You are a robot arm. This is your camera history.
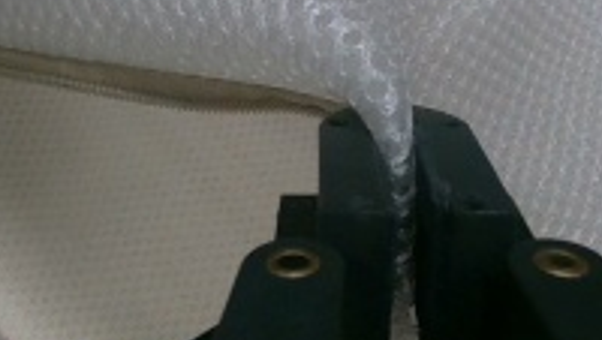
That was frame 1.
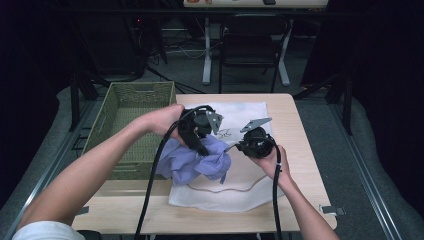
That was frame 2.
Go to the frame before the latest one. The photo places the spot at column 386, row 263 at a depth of eight centimetres.
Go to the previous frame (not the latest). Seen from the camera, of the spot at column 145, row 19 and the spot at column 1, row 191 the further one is the spot at column 1, row 191.
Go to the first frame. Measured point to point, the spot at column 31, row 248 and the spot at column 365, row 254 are eighteen centimetres apart.
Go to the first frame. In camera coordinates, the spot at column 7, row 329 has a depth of twenty-two centimetres.
